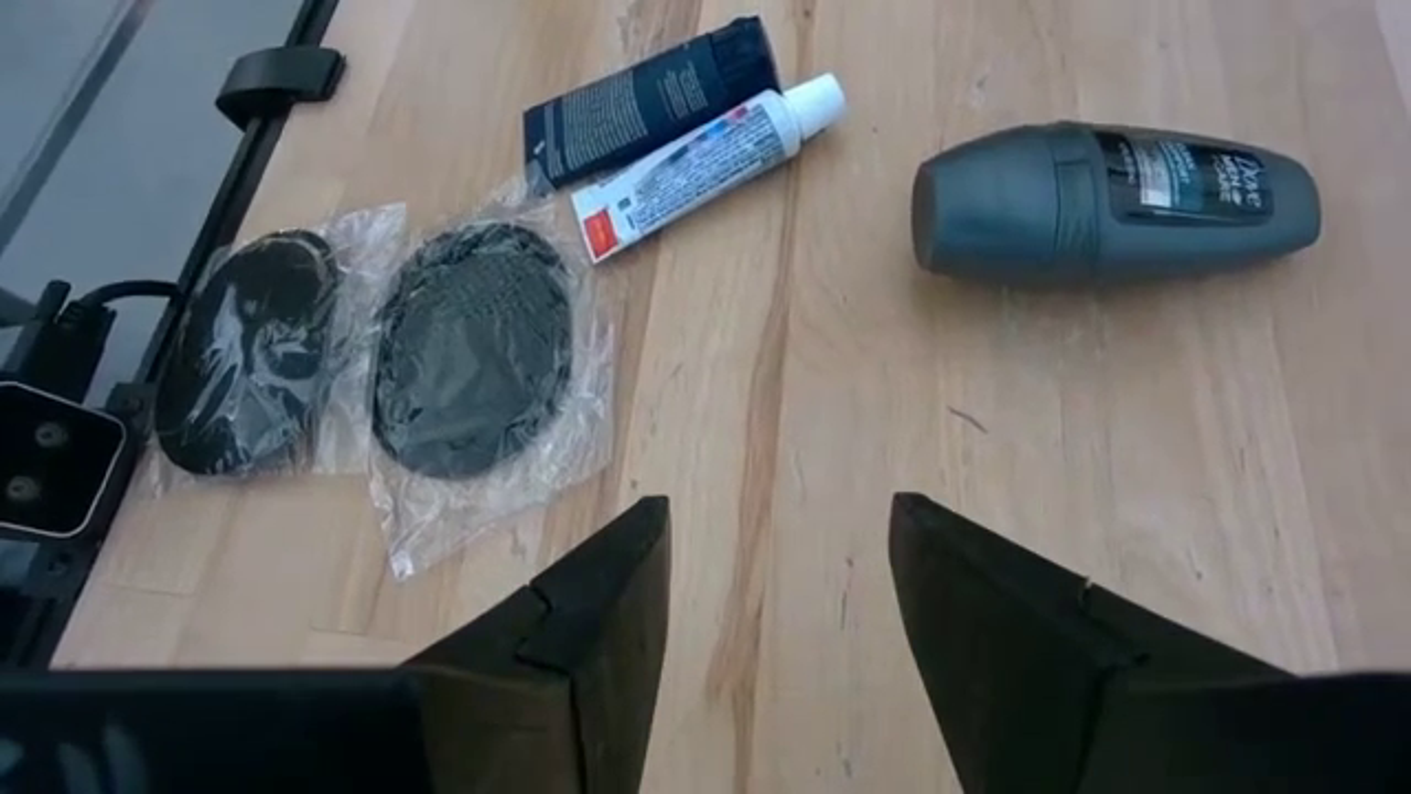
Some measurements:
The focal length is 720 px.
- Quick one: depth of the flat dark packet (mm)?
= 255
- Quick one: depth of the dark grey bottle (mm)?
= 187
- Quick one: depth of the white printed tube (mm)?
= 243
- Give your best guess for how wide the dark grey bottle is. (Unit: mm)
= 41
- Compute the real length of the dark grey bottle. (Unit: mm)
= 110
